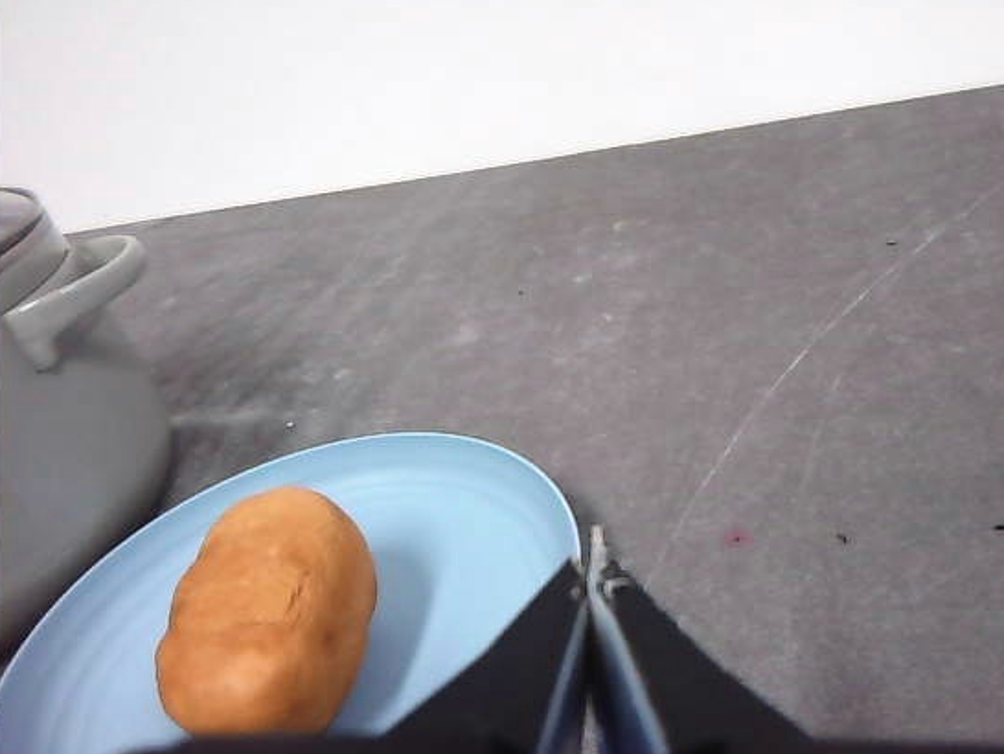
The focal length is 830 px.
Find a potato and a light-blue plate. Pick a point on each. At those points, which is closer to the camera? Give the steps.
Potato: at (260, 650), depth ≈ 23.6 cm
Light-blue plate: at (469, 528), depth ≈ 33.4 cm
Depths: 23.6 < 33.4
Closer: potato
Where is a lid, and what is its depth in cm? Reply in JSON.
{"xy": [15, 212], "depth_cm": 35.3}
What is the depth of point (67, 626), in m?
0.306
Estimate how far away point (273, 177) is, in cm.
81.8
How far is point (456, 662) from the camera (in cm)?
28.0
